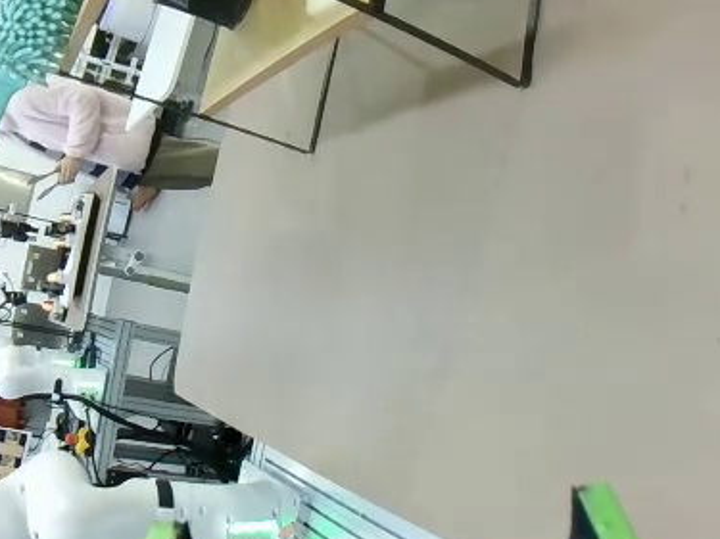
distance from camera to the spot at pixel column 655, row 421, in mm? 385 mm.
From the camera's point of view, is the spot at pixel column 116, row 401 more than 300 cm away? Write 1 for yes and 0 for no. 0
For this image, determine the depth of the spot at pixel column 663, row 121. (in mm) 427 mm.
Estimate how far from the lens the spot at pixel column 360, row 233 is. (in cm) 74.4 cm.
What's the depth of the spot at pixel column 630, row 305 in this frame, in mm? 422 mm.
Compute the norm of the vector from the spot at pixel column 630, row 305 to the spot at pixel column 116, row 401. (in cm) 218.9 cm.
